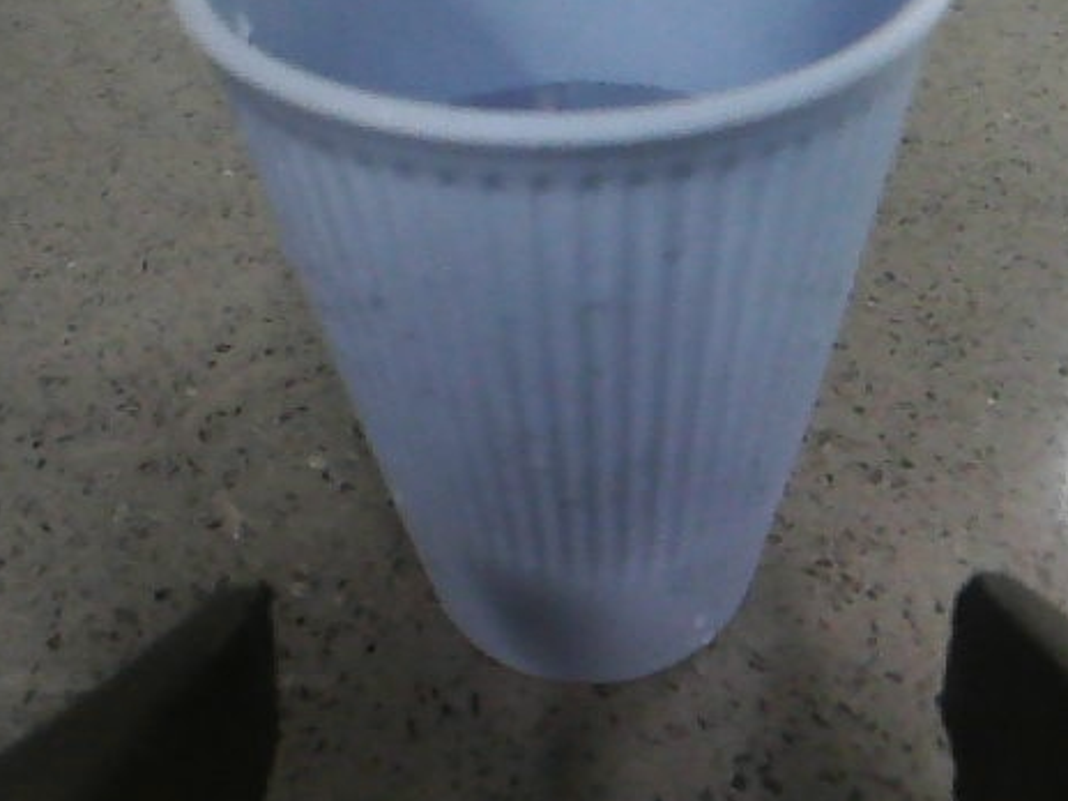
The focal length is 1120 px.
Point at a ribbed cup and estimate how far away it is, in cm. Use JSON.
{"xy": [574, 265], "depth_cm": 10.2}
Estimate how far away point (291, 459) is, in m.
0.21
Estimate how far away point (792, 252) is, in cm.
11.2
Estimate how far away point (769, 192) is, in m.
0.10
